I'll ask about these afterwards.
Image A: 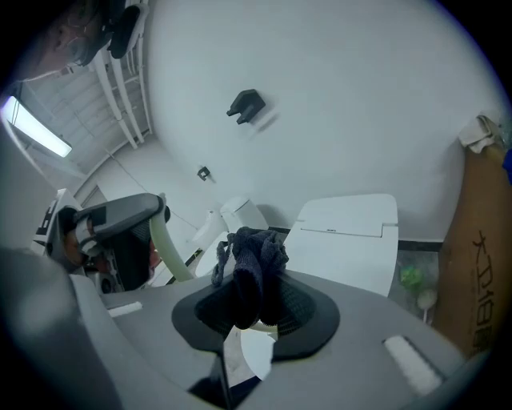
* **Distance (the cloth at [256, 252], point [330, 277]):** 12.2in
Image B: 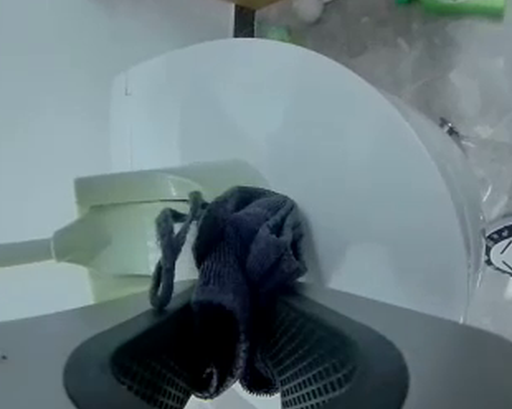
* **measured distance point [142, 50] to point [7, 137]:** 17.5in
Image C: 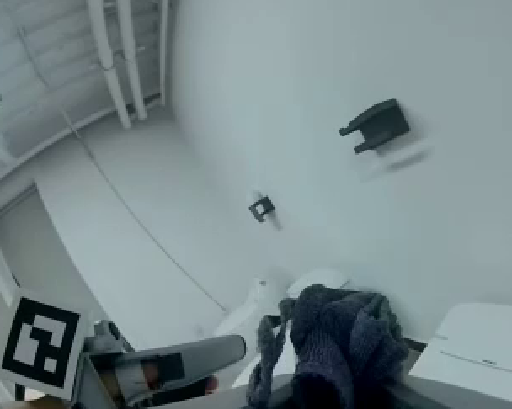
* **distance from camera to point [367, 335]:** 3.0in
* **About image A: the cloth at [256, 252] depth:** 3.7in
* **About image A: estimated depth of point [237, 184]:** 46.7in
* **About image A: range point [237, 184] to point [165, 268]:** 93.1in
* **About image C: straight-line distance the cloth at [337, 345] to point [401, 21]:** 27.5in
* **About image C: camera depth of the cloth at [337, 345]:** 3.2in
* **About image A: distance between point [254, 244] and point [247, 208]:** 31.6in
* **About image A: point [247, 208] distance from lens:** 35.2in
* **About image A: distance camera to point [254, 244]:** 3.7in
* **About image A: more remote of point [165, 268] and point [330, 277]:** point [165, 268]
